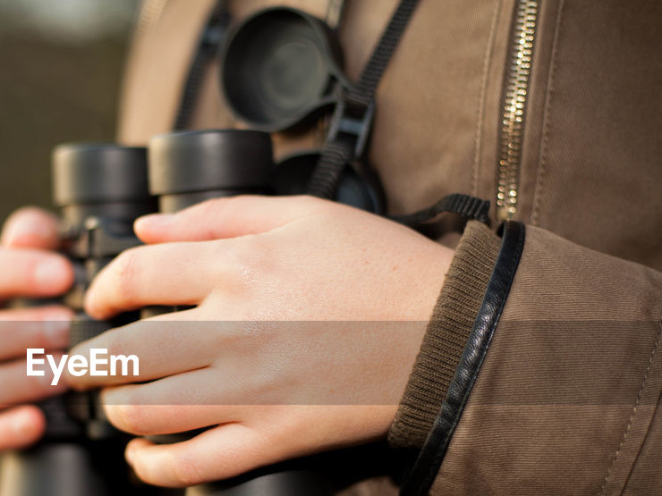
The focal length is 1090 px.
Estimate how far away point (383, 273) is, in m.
0.345
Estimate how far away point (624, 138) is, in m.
0.365
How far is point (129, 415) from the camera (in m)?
0.363
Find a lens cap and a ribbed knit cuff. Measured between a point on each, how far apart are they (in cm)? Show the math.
Lens cap: pixel (278, 68), depth ≈ 43.0 cm
Ribbed knit cuff: pixel (445, 335), depth ≈ 33.3 cm
Offset across the image ≈ 11.5 cm
Depth offset = 43.0 - 33.3 = 9.7 cm
Total distance = √(offset across the image² + depth offset²) = √(11.5² + 9.7²) = 15.0 cm
